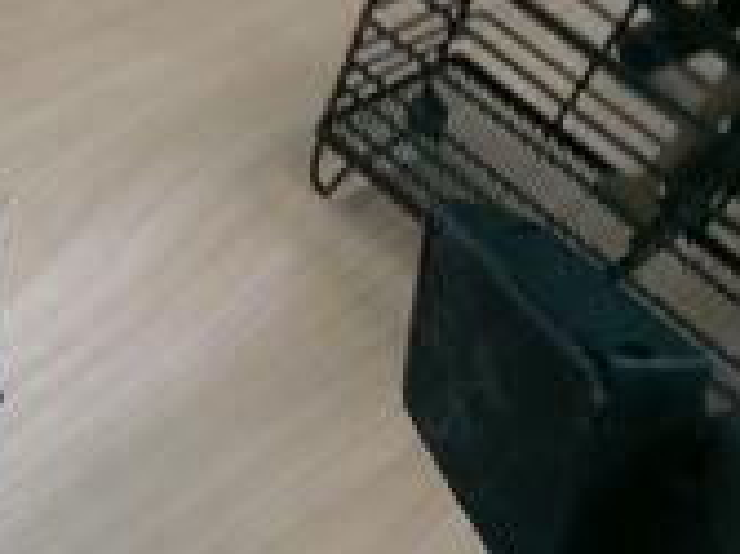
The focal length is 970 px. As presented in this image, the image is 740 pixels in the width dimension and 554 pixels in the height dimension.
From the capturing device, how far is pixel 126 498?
0.246m

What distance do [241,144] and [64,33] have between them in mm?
87

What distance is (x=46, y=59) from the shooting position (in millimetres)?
352

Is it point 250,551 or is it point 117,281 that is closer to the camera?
point 250,551

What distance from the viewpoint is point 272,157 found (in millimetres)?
356

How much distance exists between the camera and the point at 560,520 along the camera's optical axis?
3.45 inches

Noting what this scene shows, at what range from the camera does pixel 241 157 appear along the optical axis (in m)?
0.350

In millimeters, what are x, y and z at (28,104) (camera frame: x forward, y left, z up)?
(333, 123, 63)

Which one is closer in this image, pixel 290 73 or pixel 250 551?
pixel 250 551

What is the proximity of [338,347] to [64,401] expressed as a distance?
0.293ft

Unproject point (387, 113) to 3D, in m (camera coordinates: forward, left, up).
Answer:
(0.368, -0.004, 0.060)

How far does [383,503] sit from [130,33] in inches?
8.51

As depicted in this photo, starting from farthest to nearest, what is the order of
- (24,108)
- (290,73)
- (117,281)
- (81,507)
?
(290,73)
(24,108)
(117,281)
(81,507)

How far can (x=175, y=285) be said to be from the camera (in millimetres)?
300

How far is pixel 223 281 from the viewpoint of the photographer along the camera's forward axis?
307 mm

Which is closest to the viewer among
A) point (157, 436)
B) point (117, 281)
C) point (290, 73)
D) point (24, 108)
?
point (157, 436)

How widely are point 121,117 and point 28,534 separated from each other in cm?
16.9

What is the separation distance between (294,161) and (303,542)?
5.99 inches

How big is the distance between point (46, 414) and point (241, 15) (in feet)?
0.716

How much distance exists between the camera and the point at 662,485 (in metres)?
0.087

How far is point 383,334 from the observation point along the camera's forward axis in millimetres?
316

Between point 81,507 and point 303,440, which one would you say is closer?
point 81,507

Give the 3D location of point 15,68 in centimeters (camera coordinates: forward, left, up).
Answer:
(34.3, 13.2, 7.9)
